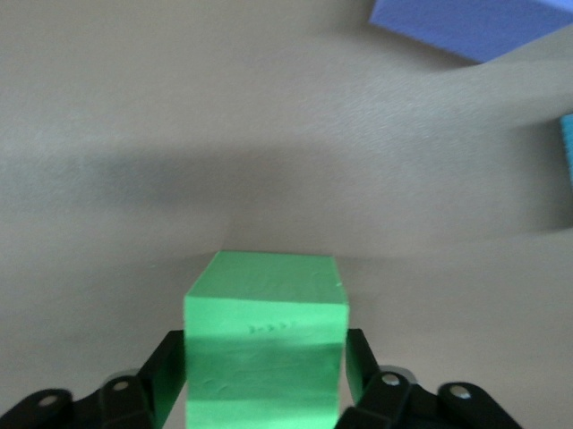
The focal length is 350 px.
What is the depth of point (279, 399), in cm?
13.2
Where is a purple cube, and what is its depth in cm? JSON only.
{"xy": [466, 21], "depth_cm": 13.8}
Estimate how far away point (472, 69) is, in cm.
16.8
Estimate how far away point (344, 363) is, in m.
0.191
